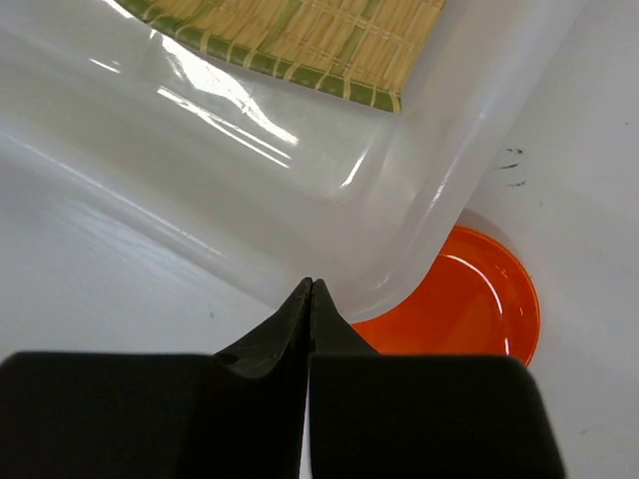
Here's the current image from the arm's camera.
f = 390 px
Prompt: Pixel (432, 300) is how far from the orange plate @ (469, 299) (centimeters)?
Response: 2.6 cm.

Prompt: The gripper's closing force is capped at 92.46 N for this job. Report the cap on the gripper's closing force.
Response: The gripper's closing force is capped at 92.46 N.

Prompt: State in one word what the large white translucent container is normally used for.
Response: Storage

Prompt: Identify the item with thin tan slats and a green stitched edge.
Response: It is a woven mat that looks like bamboo.

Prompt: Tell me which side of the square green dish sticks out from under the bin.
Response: The dish is round and orange.

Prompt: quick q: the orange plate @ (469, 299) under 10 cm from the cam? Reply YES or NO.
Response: NO.

